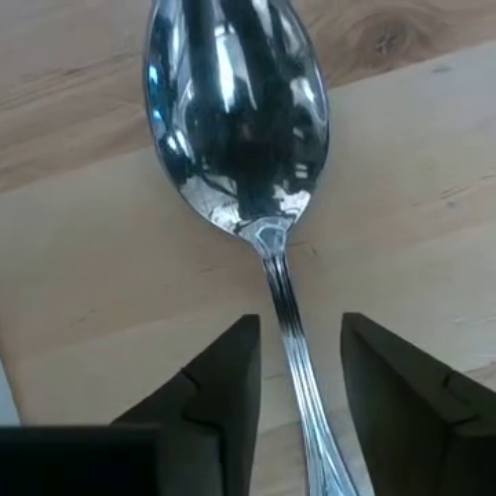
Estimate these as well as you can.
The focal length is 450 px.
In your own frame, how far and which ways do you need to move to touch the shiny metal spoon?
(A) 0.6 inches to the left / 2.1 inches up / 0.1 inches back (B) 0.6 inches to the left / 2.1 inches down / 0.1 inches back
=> A
